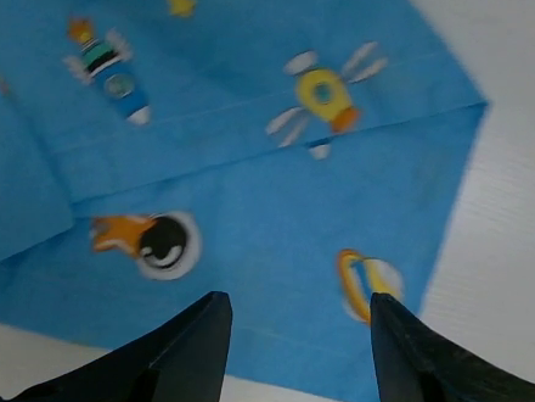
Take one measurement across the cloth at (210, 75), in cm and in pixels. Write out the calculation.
Real span ≈ 23.8 cm
Edge pixels: (4, 75), (465, 75)
Span in the image = 465 − 4 = 461 px
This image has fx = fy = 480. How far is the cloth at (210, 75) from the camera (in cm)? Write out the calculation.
Depth = focal length × real span ÷ span in the image = 480 × 23.8 ÷ 461 = 24.8 cm
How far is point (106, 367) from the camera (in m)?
0.087
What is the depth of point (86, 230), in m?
0.243
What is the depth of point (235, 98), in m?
0.247
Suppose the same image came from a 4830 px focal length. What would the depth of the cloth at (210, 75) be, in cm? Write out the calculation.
Depth = focal length × real span ÷ span in the image = 4830 × 23.8 ÷ 461 = 249.4 cm
